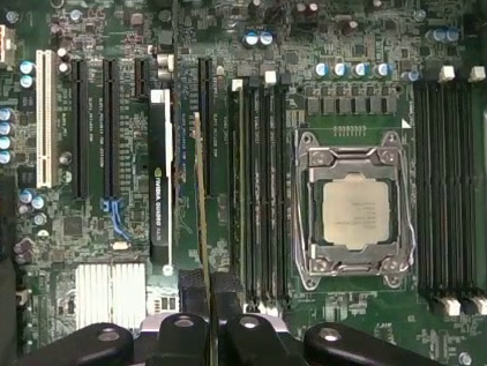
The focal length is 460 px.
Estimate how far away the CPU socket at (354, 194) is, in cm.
29.8
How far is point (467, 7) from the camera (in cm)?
30.7
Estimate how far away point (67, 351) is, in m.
0.094
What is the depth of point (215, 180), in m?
0.299
